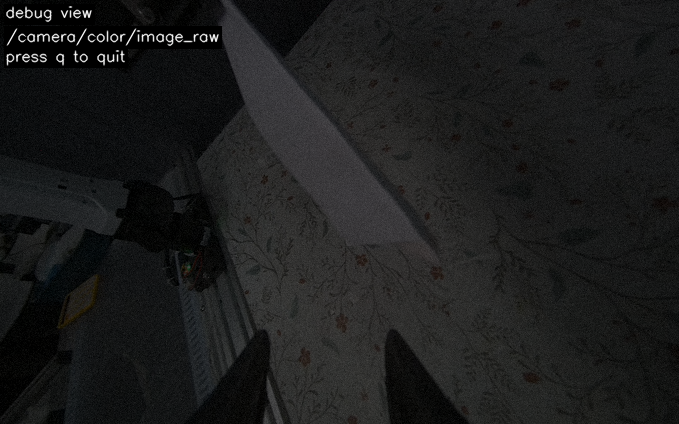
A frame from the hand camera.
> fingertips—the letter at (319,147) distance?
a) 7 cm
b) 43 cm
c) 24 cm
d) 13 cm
a) 7 cm
